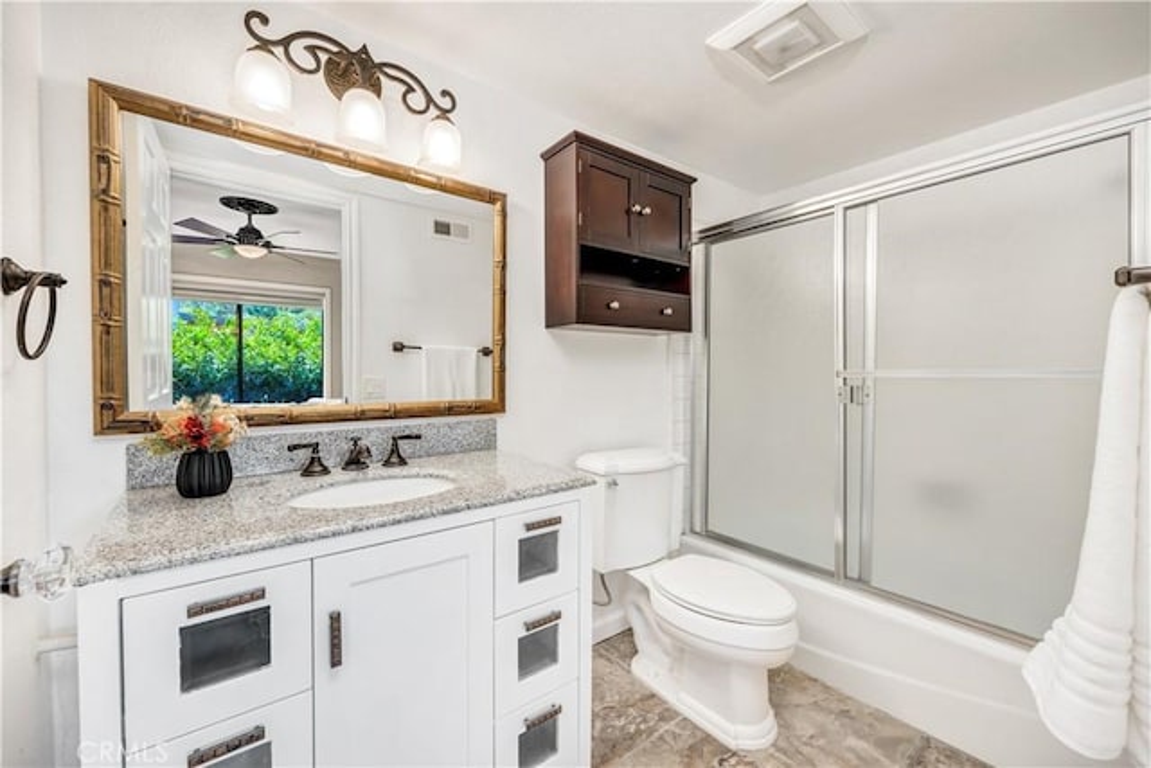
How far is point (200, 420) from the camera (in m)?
1.054
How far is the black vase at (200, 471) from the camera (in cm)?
106.7
